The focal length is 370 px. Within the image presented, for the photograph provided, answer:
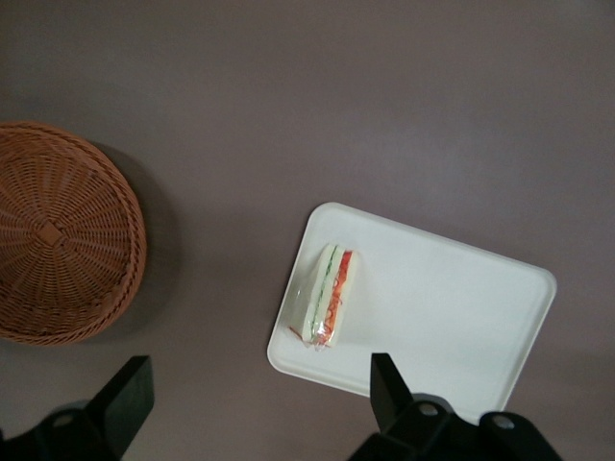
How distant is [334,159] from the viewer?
0.524 meters

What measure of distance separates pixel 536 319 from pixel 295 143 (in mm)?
445

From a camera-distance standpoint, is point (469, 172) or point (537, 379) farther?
point (537, 379)

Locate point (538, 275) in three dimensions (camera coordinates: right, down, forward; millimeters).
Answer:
(338, 59, 549)

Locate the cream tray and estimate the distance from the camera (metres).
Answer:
(452, 308), 0.556 metres

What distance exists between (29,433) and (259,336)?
0.480 m

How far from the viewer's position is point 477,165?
20.71 inches

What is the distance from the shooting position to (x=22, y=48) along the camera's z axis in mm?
497

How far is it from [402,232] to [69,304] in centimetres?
49.1

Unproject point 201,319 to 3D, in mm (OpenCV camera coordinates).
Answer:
(-164, 126, 560)

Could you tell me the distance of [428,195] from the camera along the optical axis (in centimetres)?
53.2

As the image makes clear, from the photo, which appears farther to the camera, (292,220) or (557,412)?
(557,412)

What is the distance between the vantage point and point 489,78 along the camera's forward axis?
508mm

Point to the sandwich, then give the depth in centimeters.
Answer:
[328, 294], 52.1 centimeters

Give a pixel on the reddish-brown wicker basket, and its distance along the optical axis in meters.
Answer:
(53, 236), 0.522 meters

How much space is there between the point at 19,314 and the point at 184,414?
280mm

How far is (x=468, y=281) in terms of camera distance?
55.0 centimetres

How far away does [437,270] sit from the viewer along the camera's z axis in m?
0.547

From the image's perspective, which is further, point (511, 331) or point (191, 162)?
point (511, 331)

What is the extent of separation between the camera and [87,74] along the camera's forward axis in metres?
0.502
